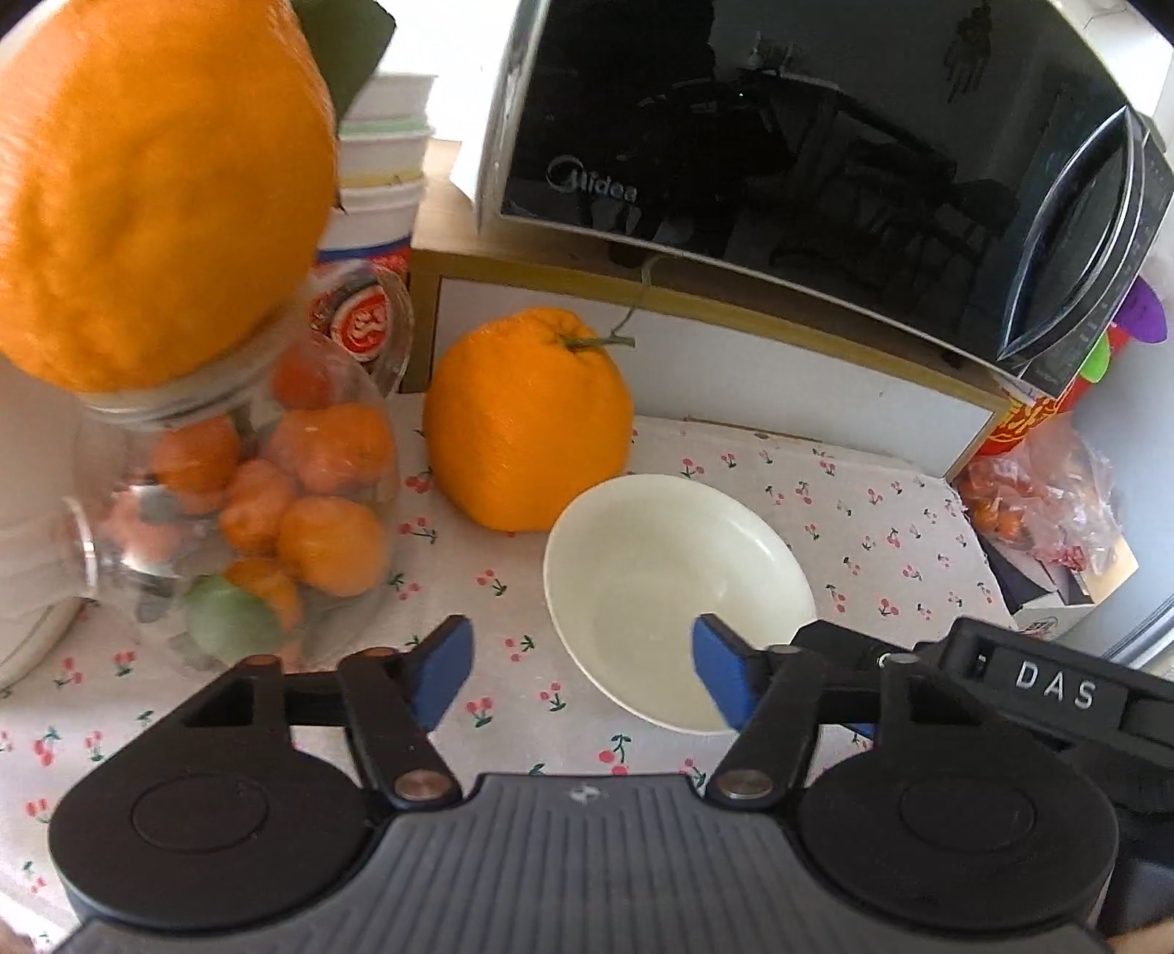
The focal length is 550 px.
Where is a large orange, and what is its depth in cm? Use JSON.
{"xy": [527, 422], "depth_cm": 20.1}
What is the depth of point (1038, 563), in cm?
49.2
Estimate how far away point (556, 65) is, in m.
0.162
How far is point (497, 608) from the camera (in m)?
0.221
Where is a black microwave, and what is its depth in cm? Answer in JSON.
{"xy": [947, 170], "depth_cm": 20.2}
